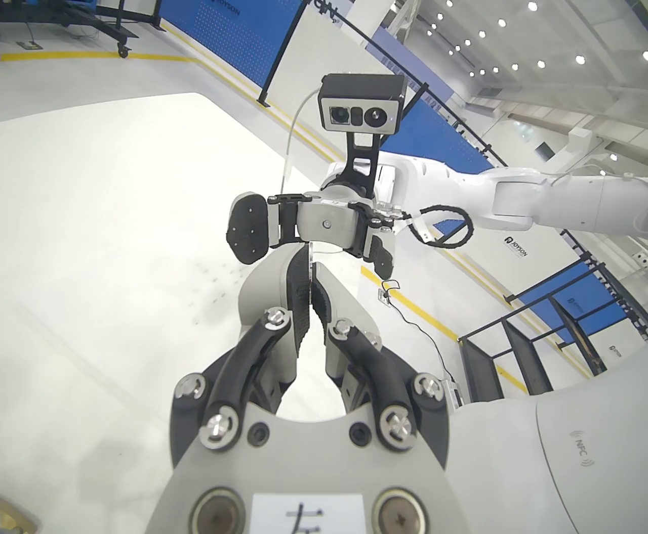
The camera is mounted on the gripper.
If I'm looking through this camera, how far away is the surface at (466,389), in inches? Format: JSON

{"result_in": 67.1}

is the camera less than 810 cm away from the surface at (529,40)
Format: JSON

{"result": true}

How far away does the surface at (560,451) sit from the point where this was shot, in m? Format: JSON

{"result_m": 0.249}

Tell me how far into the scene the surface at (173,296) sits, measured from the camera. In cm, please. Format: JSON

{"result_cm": 28.2}

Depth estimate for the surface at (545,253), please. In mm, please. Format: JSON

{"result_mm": 3040}

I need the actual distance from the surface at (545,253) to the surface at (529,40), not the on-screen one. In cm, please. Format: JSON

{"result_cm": 402.7}

